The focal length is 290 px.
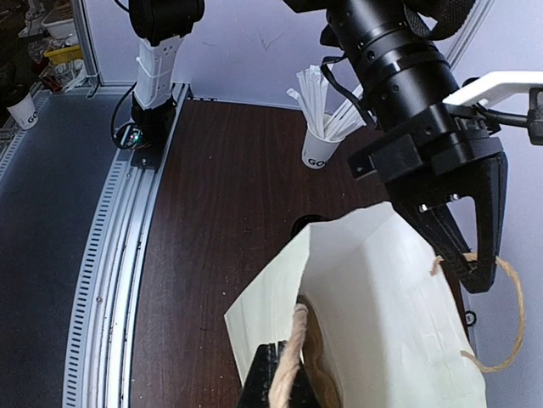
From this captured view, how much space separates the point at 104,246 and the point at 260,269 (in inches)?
12.18

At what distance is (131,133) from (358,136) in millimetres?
603

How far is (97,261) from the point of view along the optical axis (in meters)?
0.469

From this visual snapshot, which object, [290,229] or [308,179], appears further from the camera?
[308,179]

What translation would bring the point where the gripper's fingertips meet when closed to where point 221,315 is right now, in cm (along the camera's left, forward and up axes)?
(9.7, 37.8, -14.3)

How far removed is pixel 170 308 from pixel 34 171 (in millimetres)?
490

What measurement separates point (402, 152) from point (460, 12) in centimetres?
9.4

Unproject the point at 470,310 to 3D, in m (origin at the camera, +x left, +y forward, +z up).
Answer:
(-0.475, 0.557, -0.265)

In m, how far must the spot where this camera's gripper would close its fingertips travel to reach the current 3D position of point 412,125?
0.111

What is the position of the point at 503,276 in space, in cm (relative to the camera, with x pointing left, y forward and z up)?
(-50.5, 48.4, -16.5)

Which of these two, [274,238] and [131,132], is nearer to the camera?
[274,238]

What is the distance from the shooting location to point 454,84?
0.129 metres

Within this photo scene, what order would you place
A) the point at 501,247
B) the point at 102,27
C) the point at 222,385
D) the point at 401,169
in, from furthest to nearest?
the point at 102,27
the point at 501,247
the point at 222,385
the point at 401,169

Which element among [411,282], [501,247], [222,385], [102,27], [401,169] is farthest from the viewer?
[102,27]

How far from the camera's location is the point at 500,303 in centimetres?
47.8

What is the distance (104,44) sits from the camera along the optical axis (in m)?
0.611

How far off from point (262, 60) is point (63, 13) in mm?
711

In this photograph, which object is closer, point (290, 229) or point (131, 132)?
point (290, 229)

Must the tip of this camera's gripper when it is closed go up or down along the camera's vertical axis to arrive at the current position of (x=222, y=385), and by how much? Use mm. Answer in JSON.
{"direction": "down", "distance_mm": 249}

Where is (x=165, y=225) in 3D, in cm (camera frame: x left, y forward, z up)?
(21.7, 53.7, -4.7)

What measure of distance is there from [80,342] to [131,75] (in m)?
0.699

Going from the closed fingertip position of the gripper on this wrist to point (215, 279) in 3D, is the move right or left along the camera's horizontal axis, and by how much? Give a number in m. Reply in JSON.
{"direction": "left", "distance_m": 0.111}

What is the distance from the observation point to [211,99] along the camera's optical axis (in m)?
0.774

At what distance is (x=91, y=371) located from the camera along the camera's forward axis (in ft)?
1.194

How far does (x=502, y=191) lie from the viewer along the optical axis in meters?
0.115

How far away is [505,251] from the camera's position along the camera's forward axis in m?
0.492

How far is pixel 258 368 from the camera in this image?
74mm
